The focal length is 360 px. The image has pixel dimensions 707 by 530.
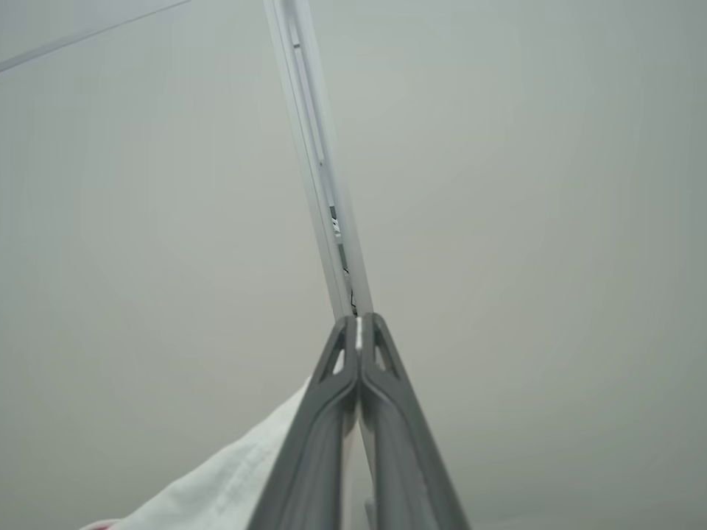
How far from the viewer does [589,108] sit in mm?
618

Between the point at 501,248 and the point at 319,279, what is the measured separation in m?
0.34

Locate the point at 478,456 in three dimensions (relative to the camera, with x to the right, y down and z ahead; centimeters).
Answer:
(23.0, 35.5, 64.2)

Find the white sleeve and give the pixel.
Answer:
[230, 478]

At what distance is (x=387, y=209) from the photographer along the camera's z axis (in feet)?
2.23

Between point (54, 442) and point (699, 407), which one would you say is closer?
point (699, 407)

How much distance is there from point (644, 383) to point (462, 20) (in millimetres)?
701

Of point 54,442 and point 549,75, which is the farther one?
point 54,442

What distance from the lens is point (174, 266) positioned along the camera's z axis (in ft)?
2.39

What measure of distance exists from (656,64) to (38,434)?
1393mm

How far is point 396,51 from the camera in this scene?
0.66 metres

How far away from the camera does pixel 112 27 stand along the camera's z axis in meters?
0.72

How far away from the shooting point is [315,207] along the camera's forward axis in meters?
0.70

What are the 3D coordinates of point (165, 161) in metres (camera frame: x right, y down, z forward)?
(-0.366, -0.200, 0.720)

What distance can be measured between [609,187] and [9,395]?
4.177 feet

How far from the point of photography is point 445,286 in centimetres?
66.3

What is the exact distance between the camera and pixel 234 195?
0.71m
